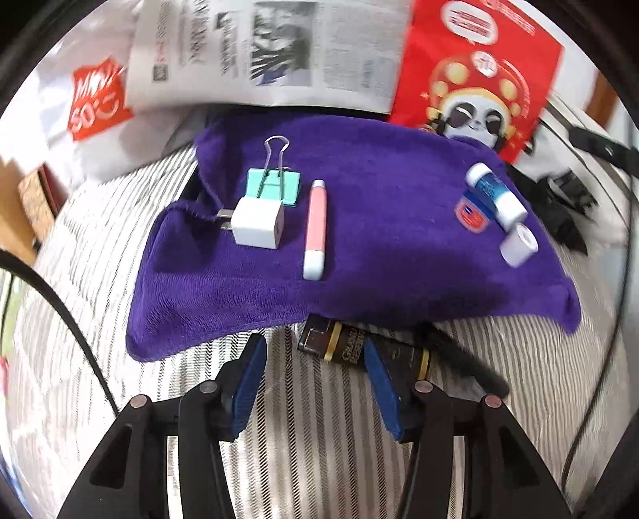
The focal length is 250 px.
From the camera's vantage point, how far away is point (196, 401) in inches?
2.58

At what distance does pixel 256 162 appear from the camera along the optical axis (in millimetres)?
209

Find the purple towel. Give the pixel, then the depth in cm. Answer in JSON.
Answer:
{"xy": [399, 248], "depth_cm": 17.1}

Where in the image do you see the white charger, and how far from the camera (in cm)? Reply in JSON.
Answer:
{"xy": [258, 224], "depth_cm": 14.1}

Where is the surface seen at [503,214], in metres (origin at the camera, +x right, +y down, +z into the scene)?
(0.188, -0.063, 0.186)

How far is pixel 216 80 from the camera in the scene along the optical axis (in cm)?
14.3

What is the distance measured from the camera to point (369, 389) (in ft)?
0.406

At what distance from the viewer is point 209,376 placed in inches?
4.76

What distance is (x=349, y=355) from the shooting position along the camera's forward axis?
12.4cm

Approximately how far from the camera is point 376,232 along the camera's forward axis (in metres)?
0.176

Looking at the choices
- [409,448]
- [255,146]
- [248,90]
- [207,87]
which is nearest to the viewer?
[409,448]

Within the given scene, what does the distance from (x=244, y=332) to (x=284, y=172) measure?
120 millimetres

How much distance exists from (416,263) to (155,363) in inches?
7.37

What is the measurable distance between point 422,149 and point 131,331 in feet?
1.041

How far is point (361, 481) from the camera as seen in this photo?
0.096m

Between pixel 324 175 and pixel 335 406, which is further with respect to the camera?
pixel 324 175

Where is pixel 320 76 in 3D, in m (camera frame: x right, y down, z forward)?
(0.005, -0.198, 0.181)

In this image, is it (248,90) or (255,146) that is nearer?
(248,90)

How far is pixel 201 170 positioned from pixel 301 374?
6.25 inches

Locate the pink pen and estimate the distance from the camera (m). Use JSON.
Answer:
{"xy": [314, 230], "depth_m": 0.153}
